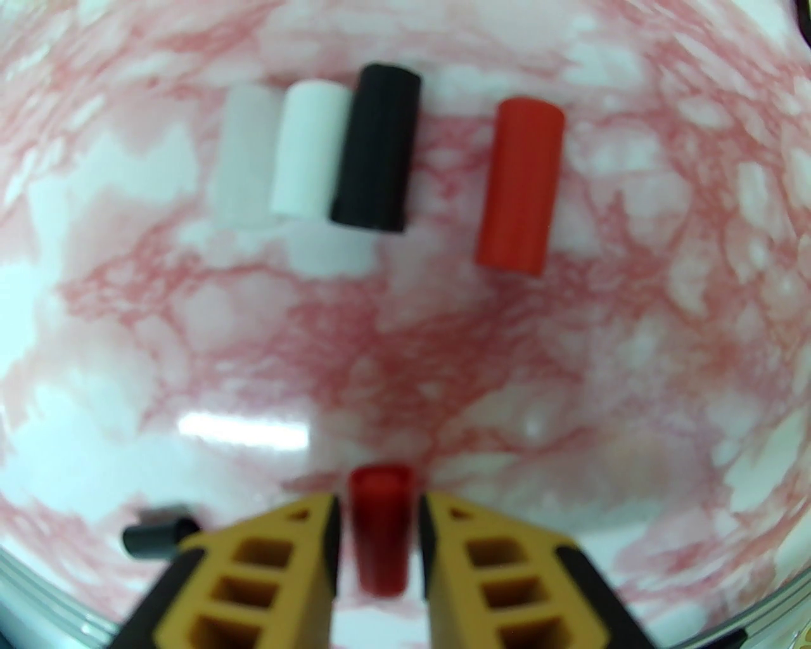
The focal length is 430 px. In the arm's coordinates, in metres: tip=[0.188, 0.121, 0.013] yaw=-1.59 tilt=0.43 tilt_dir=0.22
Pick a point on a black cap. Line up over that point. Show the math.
Black cap: at (376, 163)
Spot straight below the gripper: (392, 504)
Gap right in the image ≈ -0.002 m
Gap up in the image ≈ 0.078 m
Image right, in the arm's axes = (cos(yaw), sin(yaw)) = (cos(-1.59), sin(-1.59)) = (-0.019, -1.000)
Image up, in the arm's axes = (-sin(yaw), cos(yaw)) = (1.000, -0.019)
Move = gap right × image right + gap up × image up = -0.002 × (-0.019, -1.000) + 0.078 × (1.000, -0.019) = (0.078, 0.001) m
Target = tip + move = (0.188, 0.121) + (0.078, 0.001) = (0.266, 0.122) m
Distance to move = √(0.078² + 0.001²) = 0.078 m
Already lined up (within 0.02 m)? 0.078 ≥ 0.02, so no
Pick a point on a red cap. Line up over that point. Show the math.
Red cap: at (524, 167)
Spot straight below the gripper: (392, 504)
Gap right in the image ≈ 0.029 m
Gap up in the image ≈ 0.078 m
Image right, in the arm's axes = (cos(yaw), sin(yaw)) = (cos(-1.59), sin(-1.59)) = (-0.019, -1.000)
Image up, in the arm's axes = (-sin(yaw), cos(yaw)) = (1.000, -0.019)
Move = gap right × image right + gap up × image up = 0.029 × (-0.019, -1.000) + 0.078 × (1.000, -0.019) = (0.077, -0.030) m
Target = tip + move = (0.188, 0.121) + (0.077, -0.030) = (0.265, 0.091) m
Distance to move = √(0.077² + (-0.030)²) = 0.083 m
Already lined up (within 0.02 m)? 0.083 ≥ 0.02, so no
